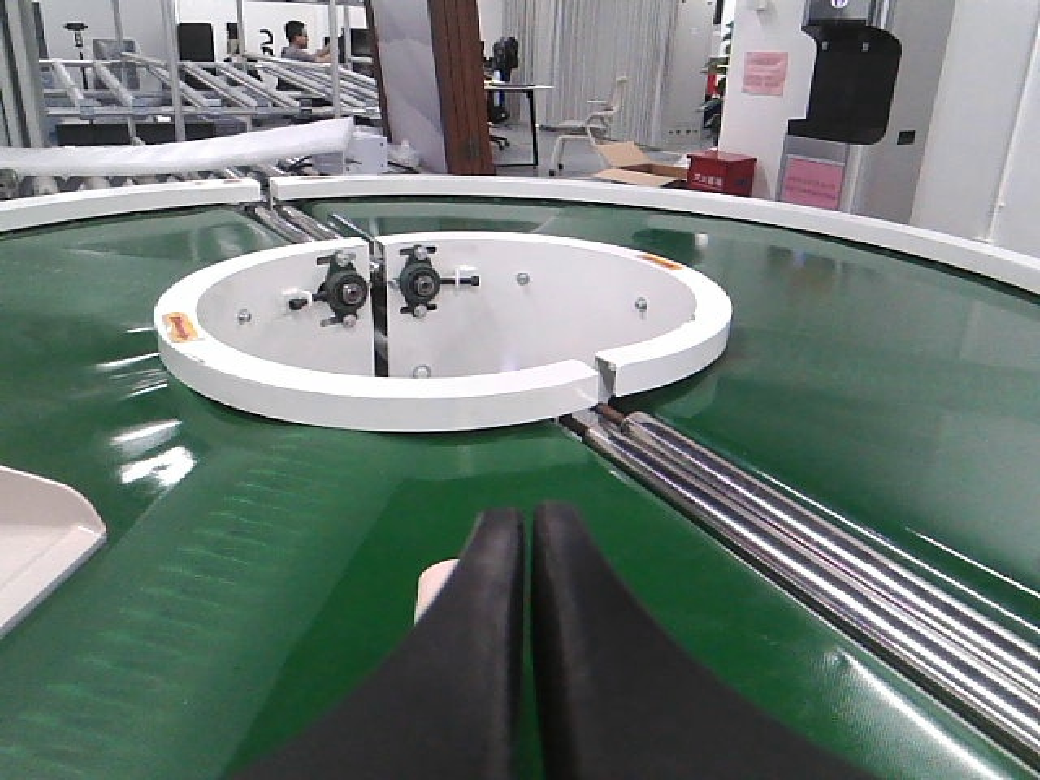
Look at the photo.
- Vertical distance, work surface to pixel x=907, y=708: 0.000 m
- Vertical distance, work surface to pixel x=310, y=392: 0.037 m
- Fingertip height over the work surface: 0.238 m
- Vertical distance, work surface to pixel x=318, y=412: 0.019 m
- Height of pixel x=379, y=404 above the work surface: 0.031 m
